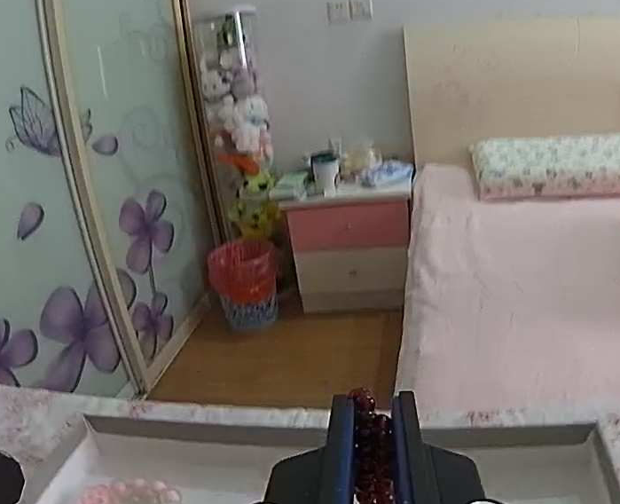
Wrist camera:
What depth does the camera see point (450, 162) at (m)?
=> 2.03 m
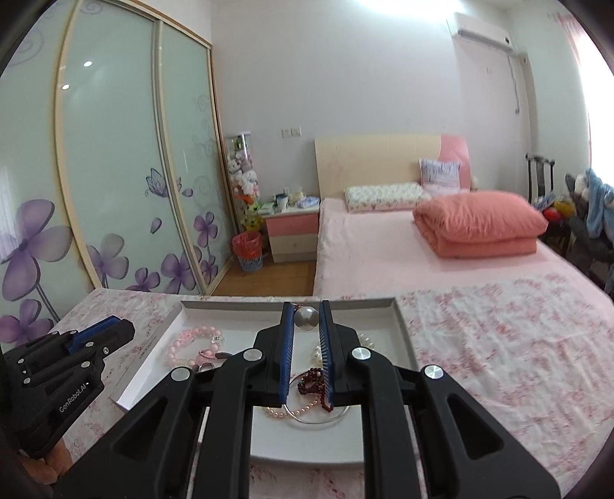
What depth does the camera see point (352, 175) at (m)?
=> 1.99 m
